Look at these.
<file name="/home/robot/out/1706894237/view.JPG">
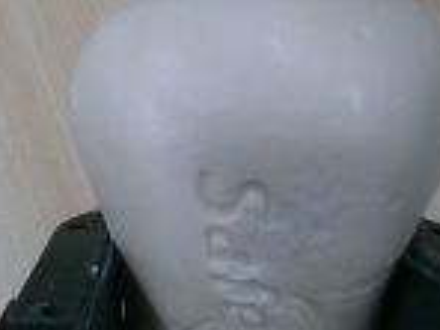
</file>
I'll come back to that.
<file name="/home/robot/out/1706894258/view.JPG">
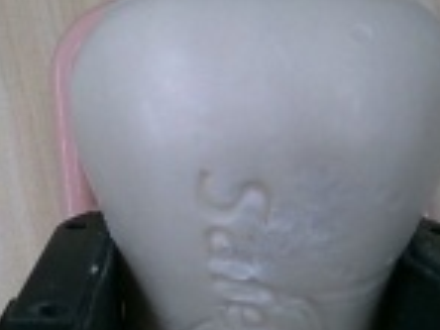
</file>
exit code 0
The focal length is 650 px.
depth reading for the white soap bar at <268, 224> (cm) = 7.9
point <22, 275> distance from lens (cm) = 17.2
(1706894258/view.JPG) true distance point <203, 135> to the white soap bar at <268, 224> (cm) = 1.4
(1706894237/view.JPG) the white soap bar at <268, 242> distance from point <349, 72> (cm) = 2.2
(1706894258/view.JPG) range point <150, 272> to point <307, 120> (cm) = 2.8
